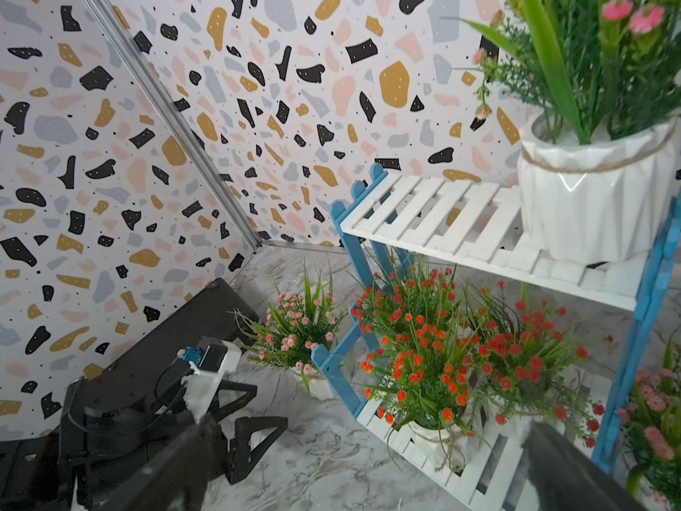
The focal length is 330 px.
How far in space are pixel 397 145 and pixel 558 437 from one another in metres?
0.551

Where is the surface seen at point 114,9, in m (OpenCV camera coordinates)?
(-0.453, -0.465, 0.705)

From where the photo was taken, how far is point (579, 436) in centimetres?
26.4

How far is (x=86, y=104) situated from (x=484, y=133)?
0.773 meters

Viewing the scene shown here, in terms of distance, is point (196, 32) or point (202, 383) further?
point (196, 32)

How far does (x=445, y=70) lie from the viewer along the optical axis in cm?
46.1

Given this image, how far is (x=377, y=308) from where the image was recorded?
40.5cm

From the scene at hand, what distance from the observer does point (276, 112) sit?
66.9cm

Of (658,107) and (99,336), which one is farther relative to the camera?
(99,336)

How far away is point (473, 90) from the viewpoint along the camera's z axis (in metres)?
0.458

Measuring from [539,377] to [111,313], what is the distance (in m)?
0.845

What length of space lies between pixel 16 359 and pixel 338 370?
2.108 feet

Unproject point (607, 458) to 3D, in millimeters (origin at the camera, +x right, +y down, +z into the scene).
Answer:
(203, 144, 228)

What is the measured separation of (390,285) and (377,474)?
0.767ft

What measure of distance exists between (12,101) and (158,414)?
61.6 cm

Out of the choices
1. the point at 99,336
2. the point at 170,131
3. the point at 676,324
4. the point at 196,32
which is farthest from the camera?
the point at 170,131

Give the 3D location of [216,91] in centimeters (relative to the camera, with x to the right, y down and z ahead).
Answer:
(-25.6, -32.2, 71.3)

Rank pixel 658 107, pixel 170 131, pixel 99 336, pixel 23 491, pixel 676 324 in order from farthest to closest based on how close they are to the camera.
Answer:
pixel 170 131 → pixel 99 336 → pixel 676 324 → pixel 23 491 → pixel 658 107

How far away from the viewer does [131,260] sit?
2.608 ft

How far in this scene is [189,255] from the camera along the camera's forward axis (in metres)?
0.892

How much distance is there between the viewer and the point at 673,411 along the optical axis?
0.760 feet

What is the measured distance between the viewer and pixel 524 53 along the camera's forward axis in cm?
18.7
